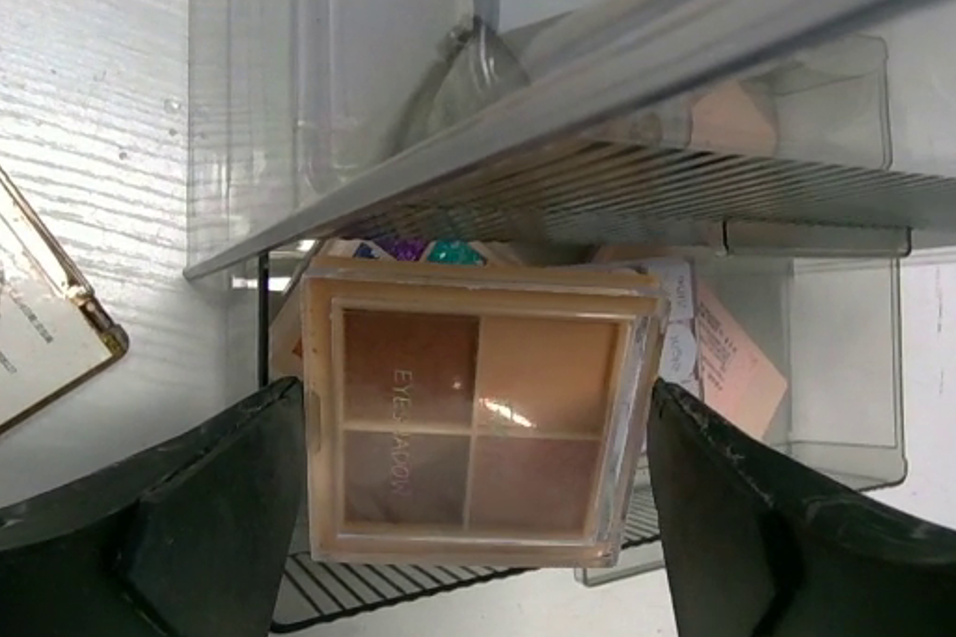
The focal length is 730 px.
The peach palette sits 8 mm from the gripper's fingertips.
